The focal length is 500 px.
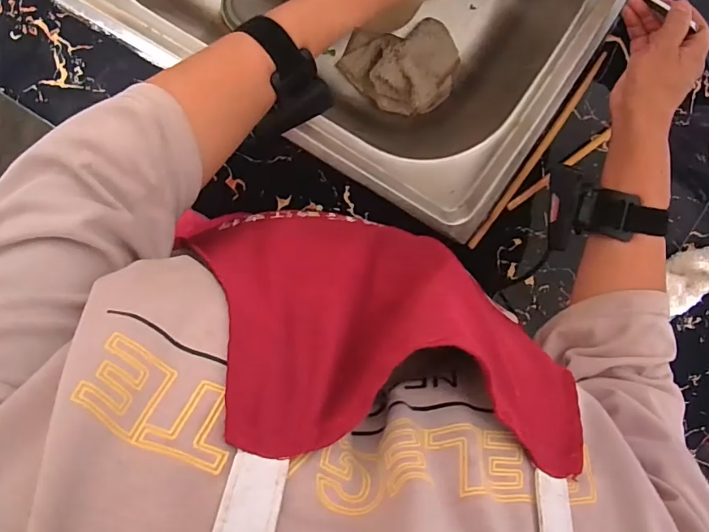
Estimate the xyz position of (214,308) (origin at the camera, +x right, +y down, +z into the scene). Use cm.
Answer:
(-6.0, 1.9, 20.9)

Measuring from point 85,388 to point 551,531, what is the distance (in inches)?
7.06

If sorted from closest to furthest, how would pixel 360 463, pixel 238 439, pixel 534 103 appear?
pixel 238 439
pixel 360 463
pixel 534 103

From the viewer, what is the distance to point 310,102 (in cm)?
36.7

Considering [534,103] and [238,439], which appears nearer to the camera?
[238,439]

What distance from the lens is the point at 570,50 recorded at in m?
0.410

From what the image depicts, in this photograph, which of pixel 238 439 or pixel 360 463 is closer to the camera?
pixel 238 439

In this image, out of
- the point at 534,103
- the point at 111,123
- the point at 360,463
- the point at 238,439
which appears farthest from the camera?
the point at 534,103

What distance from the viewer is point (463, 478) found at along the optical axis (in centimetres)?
18.3

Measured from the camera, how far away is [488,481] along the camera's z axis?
7.34 inches

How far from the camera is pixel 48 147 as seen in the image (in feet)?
0.728

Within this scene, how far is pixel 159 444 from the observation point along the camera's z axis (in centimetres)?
15.5

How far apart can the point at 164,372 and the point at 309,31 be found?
242 millimetres

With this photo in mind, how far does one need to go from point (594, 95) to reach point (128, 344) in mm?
457

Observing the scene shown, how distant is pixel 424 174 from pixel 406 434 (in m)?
0.303

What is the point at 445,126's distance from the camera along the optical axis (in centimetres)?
59.8

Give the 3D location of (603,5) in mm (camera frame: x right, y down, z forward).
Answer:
(241, -243, 387)

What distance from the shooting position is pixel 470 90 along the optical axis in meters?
0.578

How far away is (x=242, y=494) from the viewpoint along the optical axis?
15.1 centimetres

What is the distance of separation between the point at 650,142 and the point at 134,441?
1.206 ft

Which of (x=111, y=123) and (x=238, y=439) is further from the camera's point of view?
(x=111, y=123)

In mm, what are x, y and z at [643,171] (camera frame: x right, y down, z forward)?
(214, -65, 321)

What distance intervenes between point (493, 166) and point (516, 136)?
0.120ft
